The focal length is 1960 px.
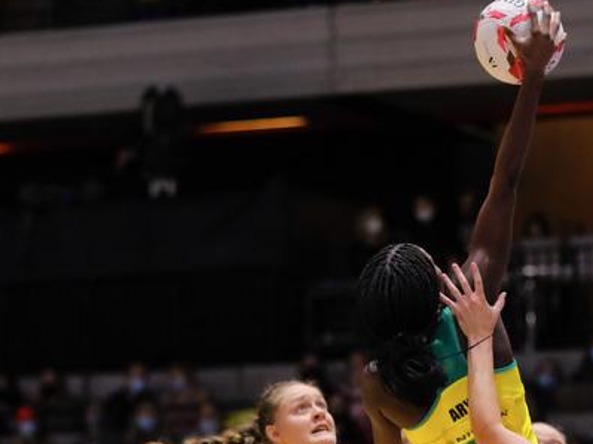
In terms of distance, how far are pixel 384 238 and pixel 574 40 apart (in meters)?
2.70

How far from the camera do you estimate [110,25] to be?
20.1 meters

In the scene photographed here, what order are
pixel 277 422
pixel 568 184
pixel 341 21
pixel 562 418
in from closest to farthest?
pixel 277 422
pixel 562 418
pixel 341 21
pixel 568 184

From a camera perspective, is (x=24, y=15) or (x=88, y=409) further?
(x=24, y=15)

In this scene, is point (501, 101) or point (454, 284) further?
point (501, 101)

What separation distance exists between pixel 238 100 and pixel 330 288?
2.22m

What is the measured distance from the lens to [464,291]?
17.7ft

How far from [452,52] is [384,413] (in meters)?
13.0

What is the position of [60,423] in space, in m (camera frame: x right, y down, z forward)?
(-2.15, 1.84, 17.85)

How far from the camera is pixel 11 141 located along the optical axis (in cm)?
2316

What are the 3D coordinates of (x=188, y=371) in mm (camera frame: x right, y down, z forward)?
(-979, 1355, 17689)

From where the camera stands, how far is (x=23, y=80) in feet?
67.3

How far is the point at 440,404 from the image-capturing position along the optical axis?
5.70m

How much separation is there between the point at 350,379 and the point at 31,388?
3827mm

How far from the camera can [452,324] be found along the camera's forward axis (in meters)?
5.70

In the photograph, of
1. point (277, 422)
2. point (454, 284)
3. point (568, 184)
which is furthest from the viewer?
point (568, 184)

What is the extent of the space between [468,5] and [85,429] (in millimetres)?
5296

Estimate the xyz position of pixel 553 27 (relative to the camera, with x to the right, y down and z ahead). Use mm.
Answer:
(733, -555, 5567)

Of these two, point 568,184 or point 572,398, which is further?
point 568,184

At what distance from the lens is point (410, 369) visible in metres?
5.63

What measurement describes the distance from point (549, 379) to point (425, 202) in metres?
3.60

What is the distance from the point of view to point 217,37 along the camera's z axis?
19.5m

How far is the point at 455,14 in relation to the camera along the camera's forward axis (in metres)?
18.4
